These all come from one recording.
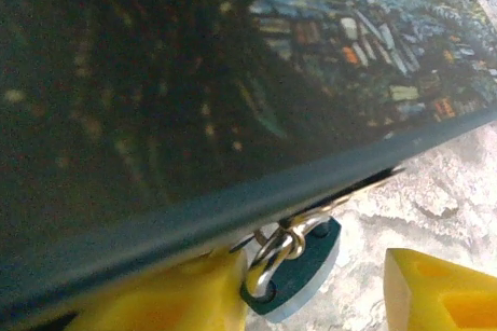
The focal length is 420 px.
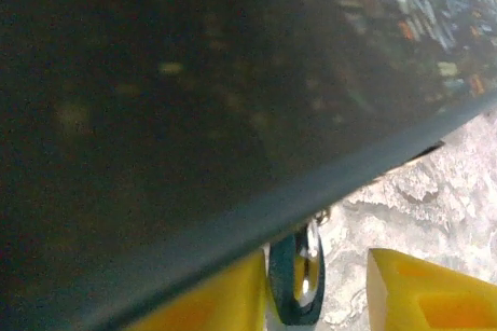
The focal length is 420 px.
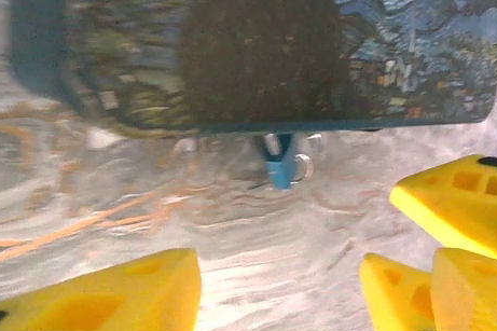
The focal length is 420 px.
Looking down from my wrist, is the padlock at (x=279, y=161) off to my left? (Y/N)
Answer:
Y
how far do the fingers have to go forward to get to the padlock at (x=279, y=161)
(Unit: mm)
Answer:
79 mm
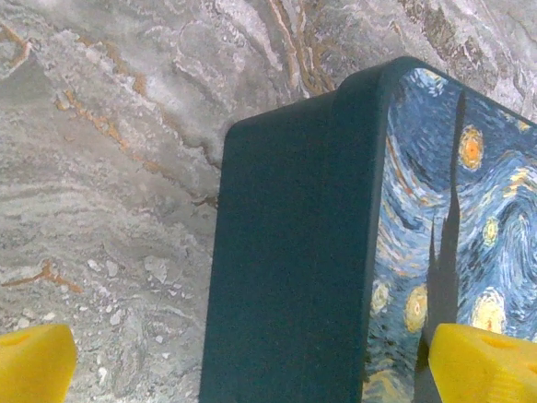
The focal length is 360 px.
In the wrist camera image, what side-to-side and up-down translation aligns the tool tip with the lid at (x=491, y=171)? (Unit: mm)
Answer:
70 mm right; 36 mm up
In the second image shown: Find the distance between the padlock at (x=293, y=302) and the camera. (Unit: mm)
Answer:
85 mm
